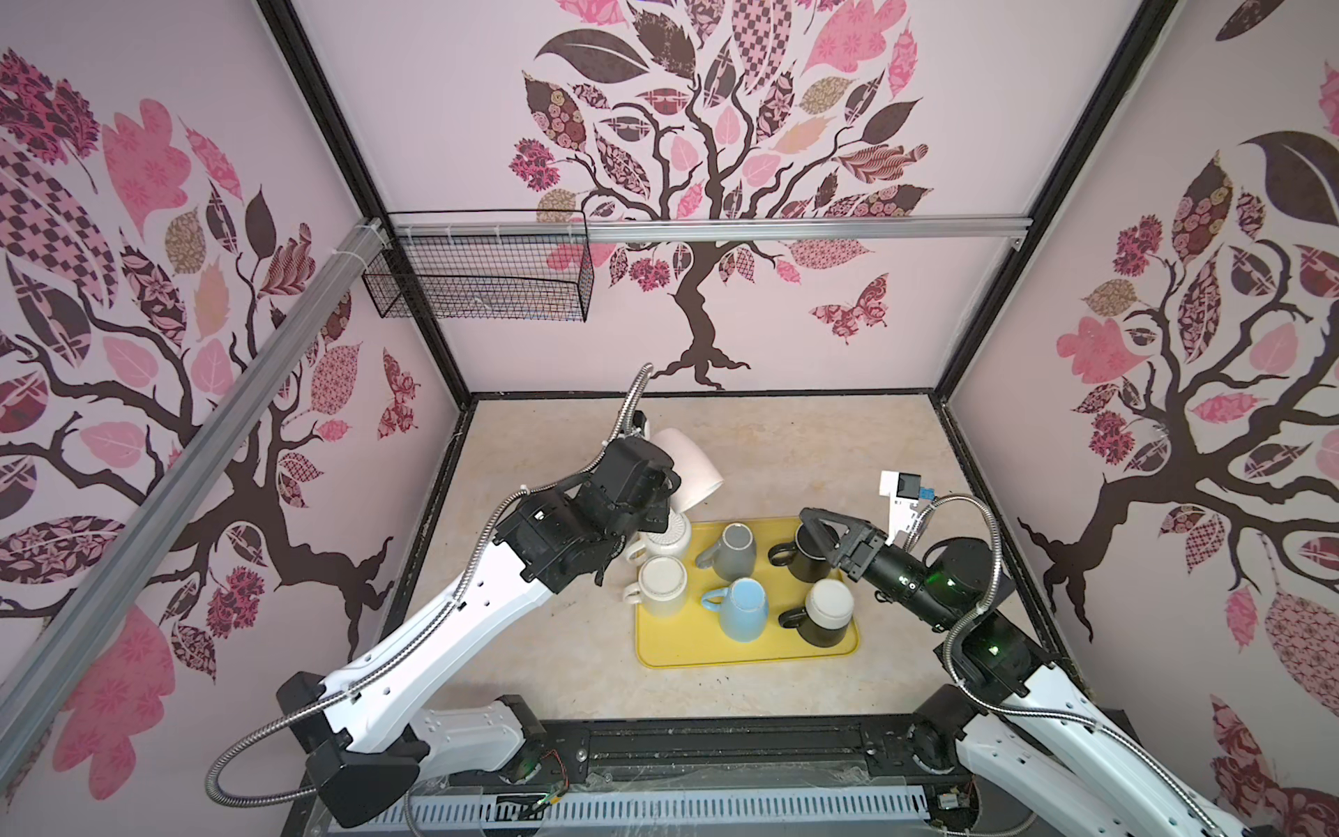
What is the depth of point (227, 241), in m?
0.62
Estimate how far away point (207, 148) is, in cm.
60.0
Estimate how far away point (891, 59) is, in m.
0.76
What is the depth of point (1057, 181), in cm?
87.0
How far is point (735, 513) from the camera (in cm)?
102.4
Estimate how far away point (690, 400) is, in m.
1.24
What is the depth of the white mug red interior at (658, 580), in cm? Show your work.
Real size ≈ 10.3 cm
Edge pixels: (627, 584), (688, 577)
Size in the image = √((688 - 627)² + (584 - 577)²) = 61 px
Focal length ≈ 510 px
Distance = focal length × real size / size in the image = 510 × 10.3 / 61 = 86.1 cm
